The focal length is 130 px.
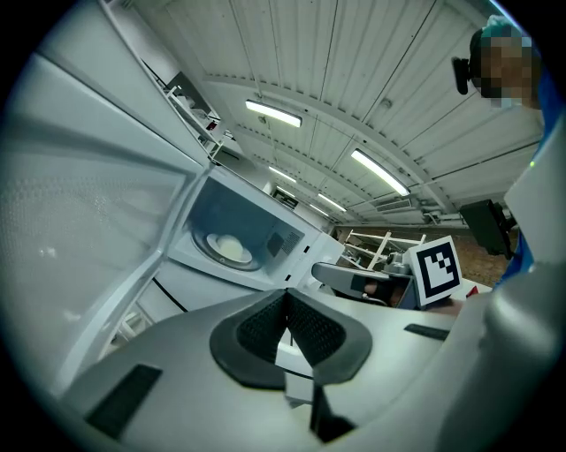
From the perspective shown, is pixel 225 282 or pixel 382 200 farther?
pixel 382 200

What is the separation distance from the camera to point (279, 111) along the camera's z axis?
1.854m

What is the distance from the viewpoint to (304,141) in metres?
2.867

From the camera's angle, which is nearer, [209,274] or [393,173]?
[209,274]

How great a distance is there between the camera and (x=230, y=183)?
10.25 inches

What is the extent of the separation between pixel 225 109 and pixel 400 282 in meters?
4.412

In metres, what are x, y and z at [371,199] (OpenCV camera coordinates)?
(2.506, -0.732, 3.345)

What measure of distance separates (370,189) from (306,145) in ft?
6.594

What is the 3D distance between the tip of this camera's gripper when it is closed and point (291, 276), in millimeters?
296

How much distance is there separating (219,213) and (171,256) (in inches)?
11.54

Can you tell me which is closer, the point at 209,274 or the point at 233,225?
the point at 209,274

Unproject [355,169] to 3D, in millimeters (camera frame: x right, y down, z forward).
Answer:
(1670, -1301, 2758)

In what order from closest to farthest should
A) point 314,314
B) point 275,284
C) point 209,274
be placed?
point 314,314 → point 209,274 → point 275,284

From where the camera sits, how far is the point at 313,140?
267.1 cm

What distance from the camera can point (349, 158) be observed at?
2527 mm

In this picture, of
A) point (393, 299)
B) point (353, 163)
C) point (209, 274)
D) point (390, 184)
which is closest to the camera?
point (393, 299)

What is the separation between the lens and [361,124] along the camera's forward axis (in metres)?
1.576

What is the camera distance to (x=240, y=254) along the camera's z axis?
0.397 metres

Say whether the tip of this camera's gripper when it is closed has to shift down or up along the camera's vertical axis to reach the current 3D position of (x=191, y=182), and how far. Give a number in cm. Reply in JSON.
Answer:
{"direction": "up", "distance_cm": 12.6}

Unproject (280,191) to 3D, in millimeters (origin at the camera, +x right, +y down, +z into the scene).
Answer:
(-79, -1146, 4435)

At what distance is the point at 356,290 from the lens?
13.5cm

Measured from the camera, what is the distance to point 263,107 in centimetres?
190.1

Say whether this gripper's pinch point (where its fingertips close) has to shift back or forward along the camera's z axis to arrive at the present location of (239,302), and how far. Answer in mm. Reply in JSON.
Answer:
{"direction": "back", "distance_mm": 31}

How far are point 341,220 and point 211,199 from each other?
4468mm

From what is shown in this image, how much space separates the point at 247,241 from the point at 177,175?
0.450 metres

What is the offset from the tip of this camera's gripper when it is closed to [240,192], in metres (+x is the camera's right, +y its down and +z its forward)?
(-0.099, -0.122, 0.163)

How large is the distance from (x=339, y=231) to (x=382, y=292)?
448.5 centimetres
